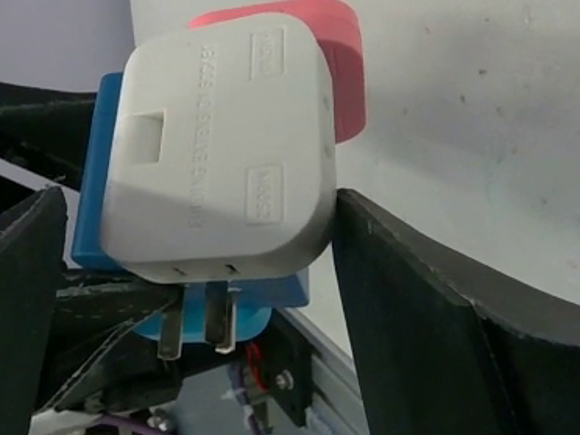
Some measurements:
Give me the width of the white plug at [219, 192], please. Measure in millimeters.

55 millimeters

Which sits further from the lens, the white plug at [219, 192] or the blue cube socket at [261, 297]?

the blue cube socket

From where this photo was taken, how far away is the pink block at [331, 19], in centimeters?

17.7 centimeters

